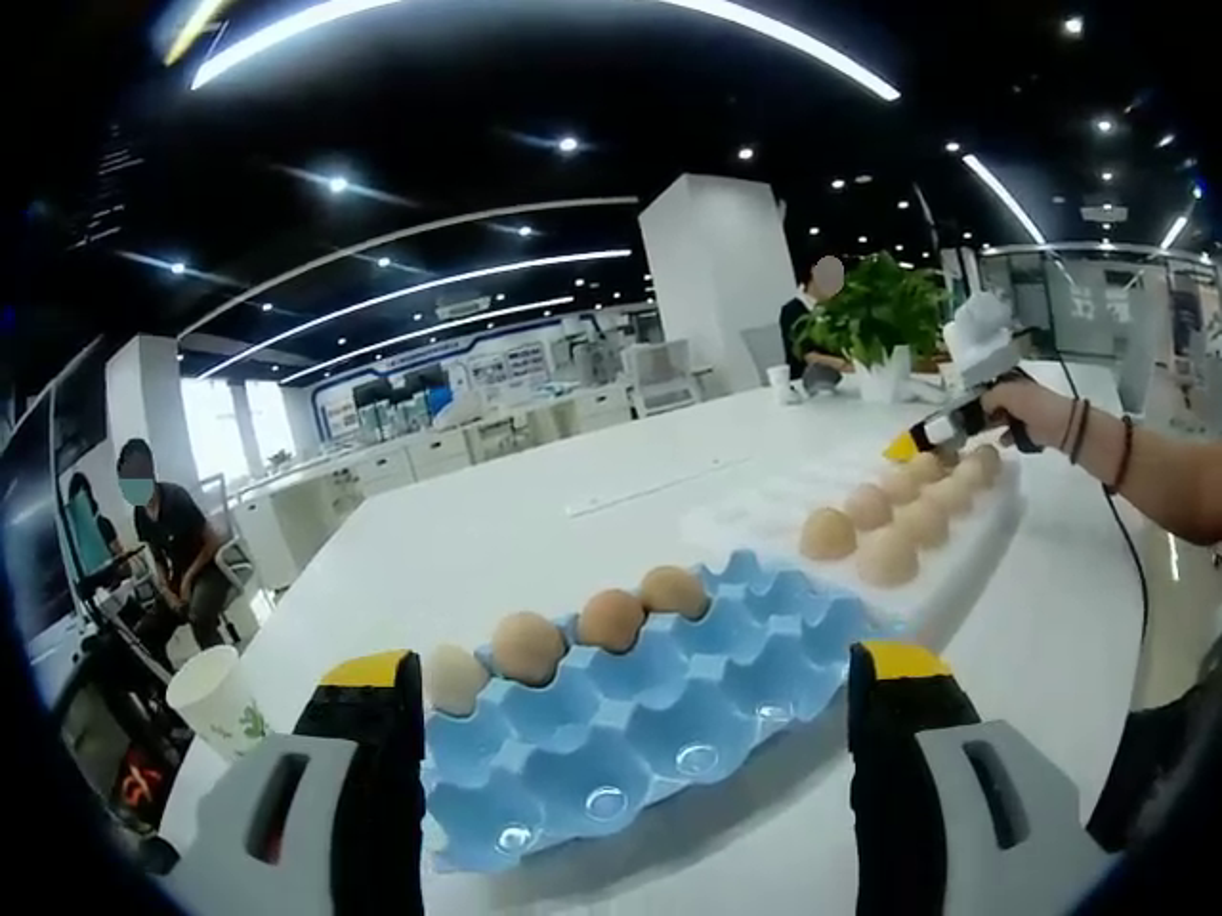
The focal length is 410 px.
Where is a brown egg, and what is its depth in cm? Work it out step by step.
Pixel: (613, 615)
Endpoints: (584, 609), (639, 633)
Size in the image = √((639 − 584)² + (633 − 609)²) = 60 px
Physical size ≈ 3.3 cm
Depth = focal length × physical size ÷ size in the image = 410 × 3.3 ÷ 60 = 22.6 cm
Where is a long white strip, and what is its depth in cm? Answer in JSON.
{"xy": [562, 300], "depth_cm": 586.6}
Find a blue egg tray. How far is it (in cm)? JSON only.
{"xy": [562, 762], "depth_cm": 13.7}
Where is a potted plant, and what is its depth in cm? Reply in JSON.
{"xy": [881, 323], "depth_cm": 68.2}
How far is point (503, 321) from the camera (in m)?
5.83
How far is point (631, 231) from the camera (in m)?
4.93
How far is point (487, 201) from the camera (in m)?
3.14
